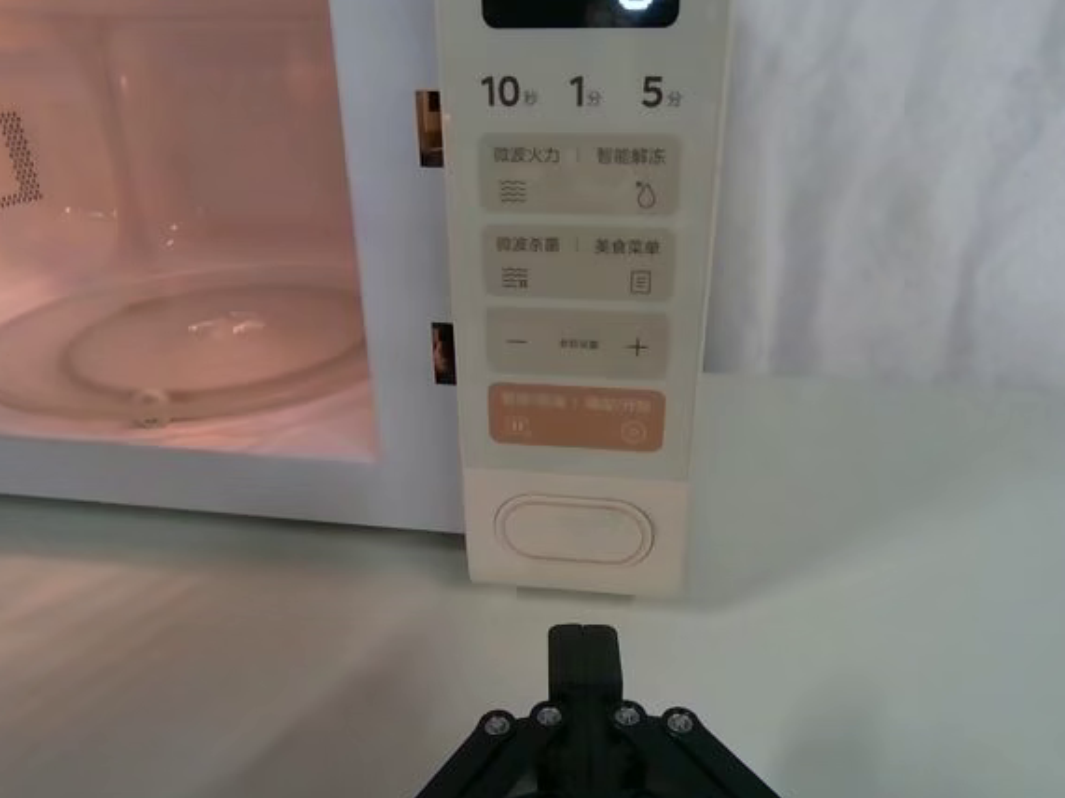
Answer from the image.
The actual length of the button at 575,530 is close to 0.06m.
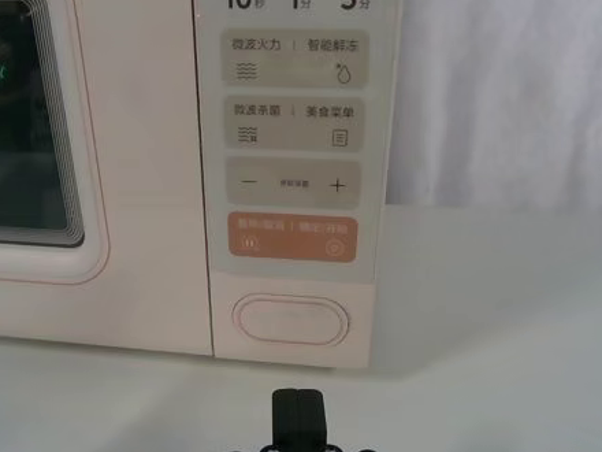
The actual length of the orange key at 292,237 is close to 0.06m.
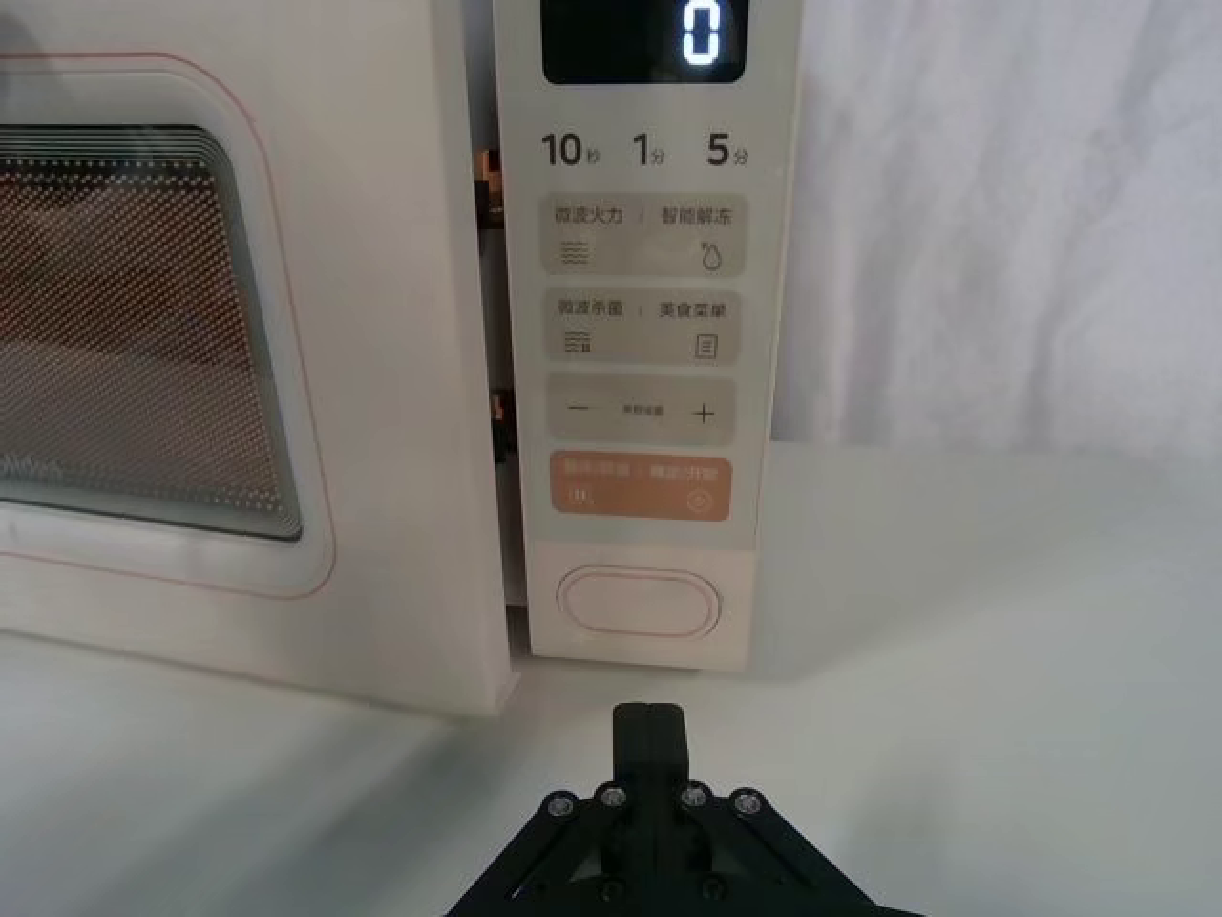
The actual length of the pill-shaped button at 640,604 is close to 0.06m.
